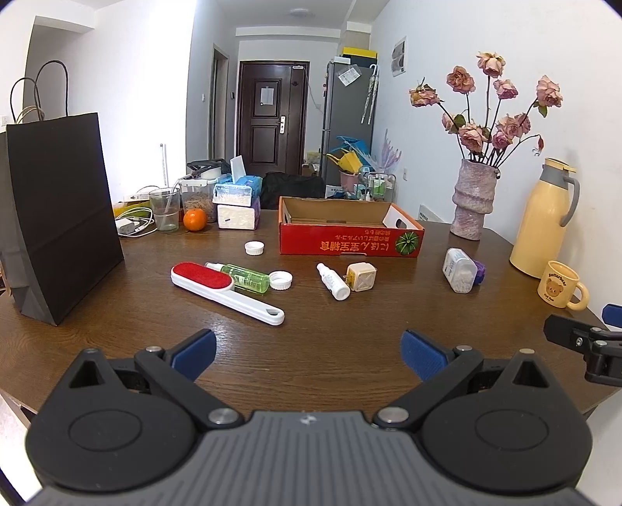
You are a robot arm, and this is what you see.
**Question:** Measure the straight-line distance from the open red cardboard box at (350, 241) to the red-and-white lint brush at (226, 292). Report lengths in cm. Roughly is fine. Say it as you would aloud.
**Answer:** thirty centimetres

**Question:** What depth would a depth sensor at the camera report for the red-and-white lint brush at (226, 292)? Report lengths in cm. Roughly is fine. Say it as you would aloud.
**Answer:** forty-four centimetres

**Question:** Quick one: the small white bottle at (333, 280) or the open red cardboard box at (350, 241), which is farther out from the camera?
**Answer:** the open red cardboard box

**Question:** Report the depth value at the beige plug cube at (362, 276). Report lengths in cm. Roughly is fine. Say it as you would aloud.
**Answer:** fifty centimetres

